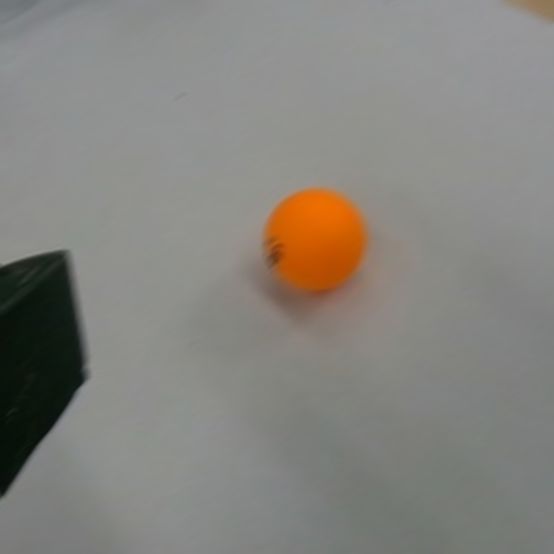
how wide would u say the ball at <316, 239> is 3.9cm.
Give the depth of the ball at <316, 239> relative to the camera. 18.7cm.
